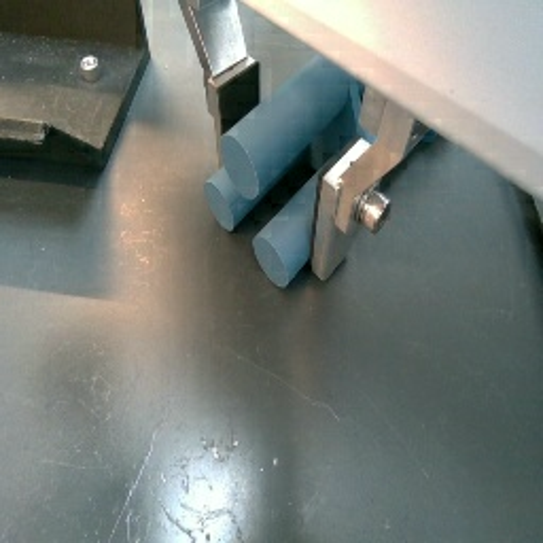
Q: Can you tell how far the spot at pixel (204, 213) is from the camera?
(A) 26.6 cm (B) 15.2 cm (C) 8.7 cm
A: (B)
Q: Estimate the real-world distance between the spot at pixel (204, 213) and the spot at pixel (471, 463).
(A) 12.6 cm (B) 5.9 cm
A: (A)
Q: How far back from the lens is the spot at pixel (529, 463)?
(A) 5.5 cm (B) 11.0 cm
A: (B)
